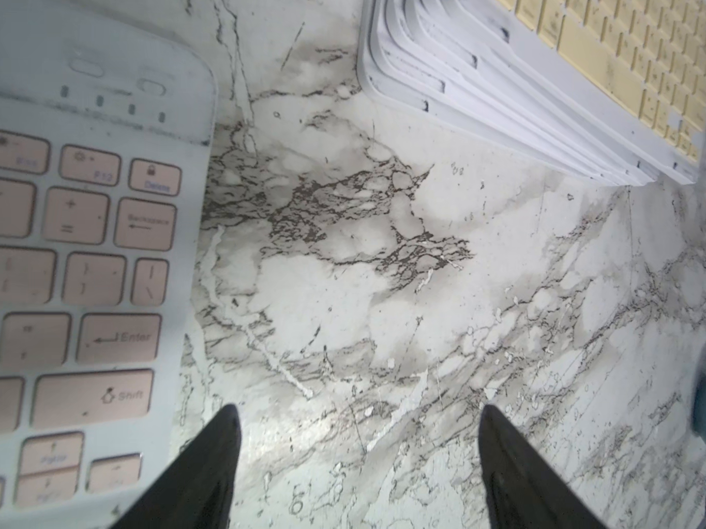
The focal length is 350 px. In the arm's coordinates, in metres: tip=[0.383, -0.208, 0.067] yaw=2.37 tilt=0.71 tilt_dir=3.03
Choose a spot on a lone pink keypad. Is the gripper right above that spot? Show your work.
Lone pink keypad: pixel (6, 258)
Where the gripper would land: (277, 350)
Error right in the image ≈ -0.076 m
Error up in the image ≈ 0.043 m
Image right, in the arm's axes = (cos(yaw), sin(yaw)) = (cos(2.37), sin(2.37)) = (-0.717, 0.697)
Image up, in the arm's axes = (-sin(yaw), cos(yaw)) = (-0.697, -0.717)
Move = error right × image right + error up × image up = -0.076 × (-0.717, 0.697) + 0.043 × (-0.697, -0.717) = (0.025, -0.084) m
Goal = tip + move = (0.383, -0.208) + (0.025, -0.084) = (0.408, -0.292) m
Length of the move = √(0.025² + (-0.084)²) = 0.088 m
Lined up (within 0.02 m)? 0.088 ≥ 0.02, so no
